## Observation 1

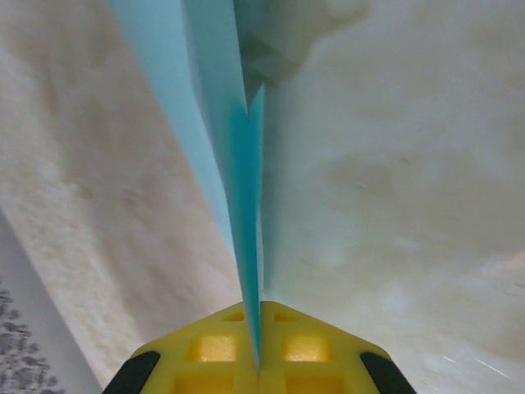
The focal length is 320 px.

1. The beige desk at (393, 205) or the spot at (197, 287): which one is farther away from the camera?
The spot at (197, 287)
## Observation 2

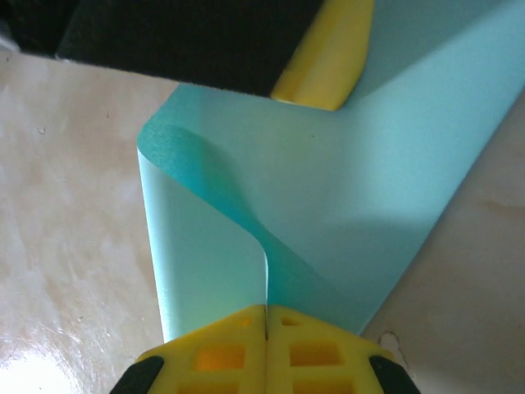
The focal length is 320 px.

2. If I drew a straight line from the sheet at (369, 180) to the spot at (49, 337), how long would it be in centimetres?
15.4 cm
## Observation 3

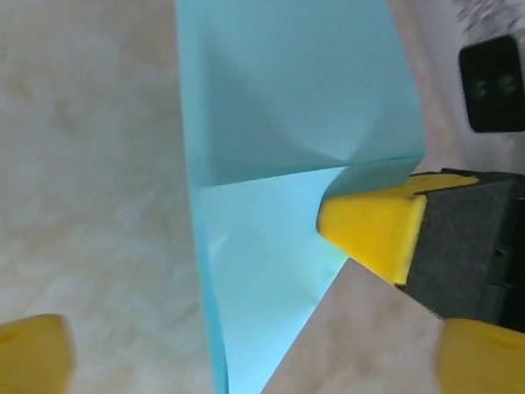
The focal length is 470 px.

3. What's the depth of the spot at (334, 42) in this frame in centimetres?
20.6 cm
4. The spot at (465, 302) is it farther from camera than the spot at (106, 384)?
No
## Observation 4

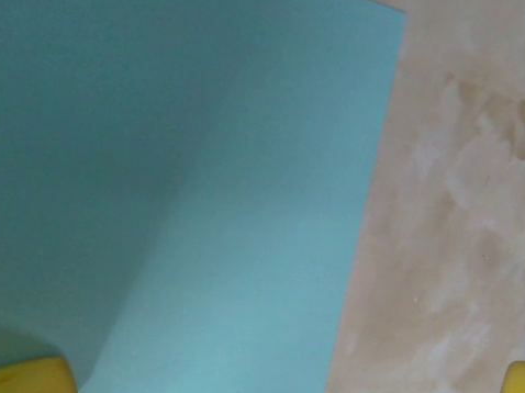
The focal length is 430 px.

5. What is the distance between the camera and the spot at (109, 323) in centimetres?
9.5 cm
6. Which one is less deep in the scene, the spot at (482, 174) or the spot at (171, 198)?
The spot at (171, 198)
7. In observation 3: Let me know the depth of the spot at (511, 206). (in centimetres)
17.5 cm
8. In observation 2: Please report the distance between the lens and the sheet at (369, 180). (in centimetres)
9.1 cm
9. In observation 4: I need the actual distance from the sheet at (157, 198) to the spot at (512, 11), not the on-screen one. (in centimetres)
12.5 cm
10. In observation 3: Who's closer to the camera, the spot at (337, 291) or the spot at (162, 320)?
The spot at (162, 320)
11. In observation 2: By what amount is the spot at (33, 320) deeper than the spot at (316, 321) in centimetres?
7.2 cm
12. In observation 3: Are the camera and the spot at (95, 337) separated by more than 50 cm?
No
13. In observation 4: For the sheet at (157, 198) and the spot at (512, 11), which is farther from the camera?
The spot at (512, 11)
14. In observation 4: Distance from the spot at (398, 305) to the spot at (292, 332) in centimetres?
4.6 cm
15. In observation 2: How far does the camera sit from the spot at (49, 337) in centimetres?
14.5 cm
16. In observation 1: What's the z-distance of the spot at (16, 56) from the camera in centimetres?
22.9 cm
